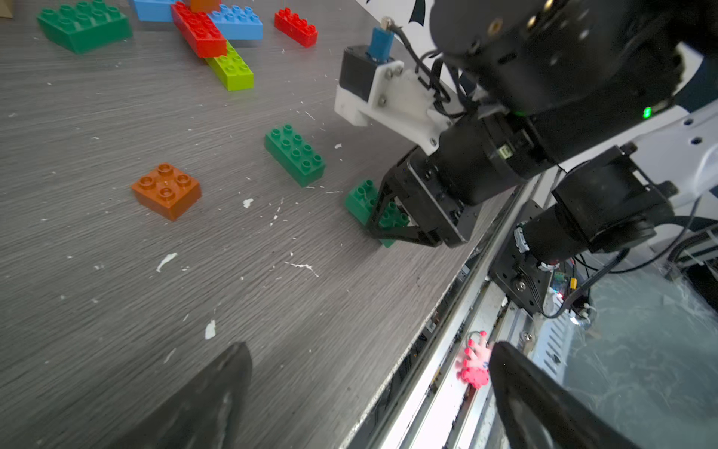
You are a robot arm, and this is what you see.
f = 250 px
Imagine walking toward the camera from a point far beyond both objects along its line of sight. Which would you reach first, the orange-brown square brick at (168, 191) or the lime green brick at (235, 75)? the lime green brick
Which side edge of the image is the orange-brown square brick at (168, 191) not close to, right or left? right
Which half of the photo, right or left, would you crop off to keep the lime green brick at (235, 75)? right
